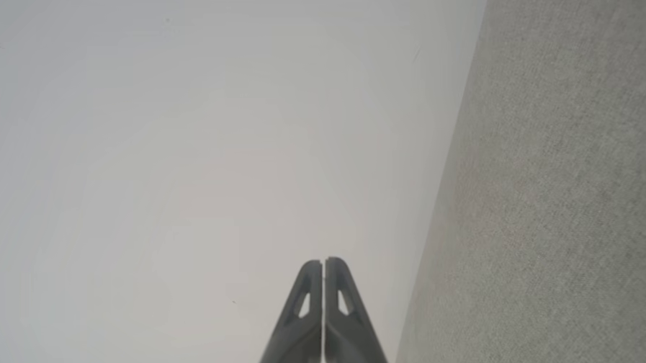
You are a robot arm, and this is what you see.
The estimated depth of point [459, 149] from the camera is 36 centimetres.
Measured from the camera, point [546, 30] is 22 centimetres away.
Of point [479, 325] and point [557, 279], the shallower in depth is point [557, 279].
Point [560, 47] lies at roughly 21 centimetres from the camera.
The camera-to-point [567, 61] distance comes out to 20 centimetres.
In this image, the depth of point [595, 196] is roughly 17 centimetres.
